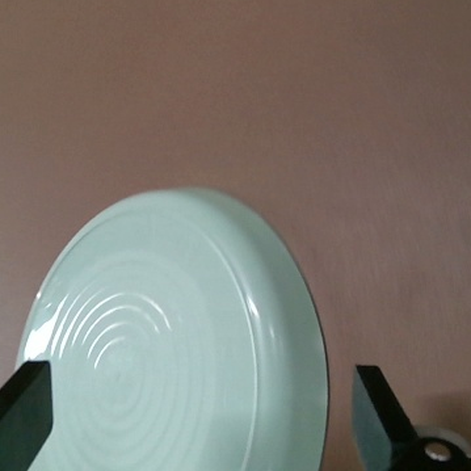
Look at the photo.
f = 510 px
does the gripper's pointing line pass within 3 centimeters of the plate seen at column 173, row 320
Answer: yes
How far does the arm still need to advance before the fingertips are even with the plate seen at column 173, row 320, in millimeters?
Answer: The plate seen at column 173, row 320: 62 millimeters.
